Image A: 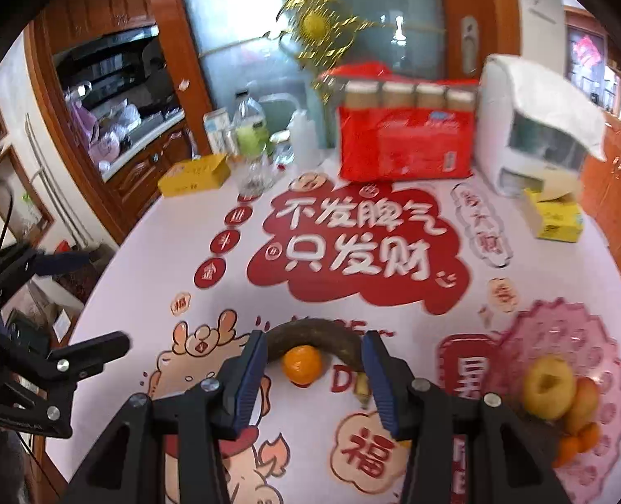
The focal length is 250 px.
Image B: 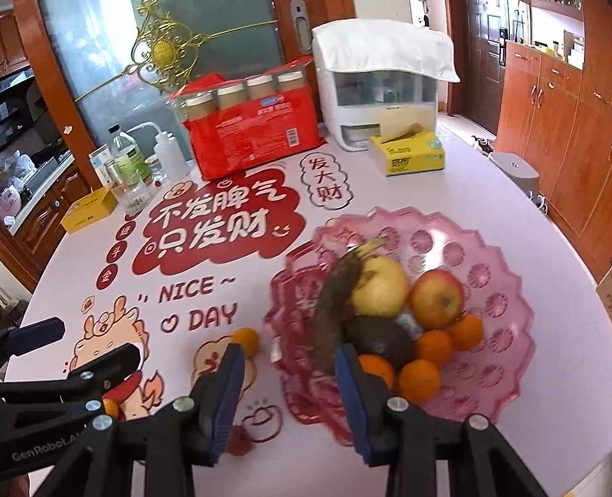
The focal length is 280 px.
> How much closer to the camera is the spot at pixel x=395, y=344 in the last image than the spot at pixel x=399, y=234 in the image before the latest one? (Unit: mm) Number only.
137
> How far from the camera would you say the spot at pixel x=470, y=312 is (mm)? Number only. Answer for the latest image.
275
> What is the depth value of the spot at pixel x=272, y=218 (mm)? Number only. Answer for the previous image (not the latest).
441
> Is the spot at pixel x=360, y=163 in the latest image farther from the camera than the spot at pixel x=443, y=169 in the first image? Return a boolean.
True
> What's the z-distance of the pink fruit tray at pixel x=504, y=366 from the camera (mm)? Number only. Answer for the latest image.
199
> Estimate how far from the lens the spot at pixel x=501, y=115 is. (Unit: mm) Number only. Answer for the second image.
1600
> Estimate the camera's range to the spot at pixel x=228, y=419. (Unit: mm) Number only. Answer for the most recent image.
77
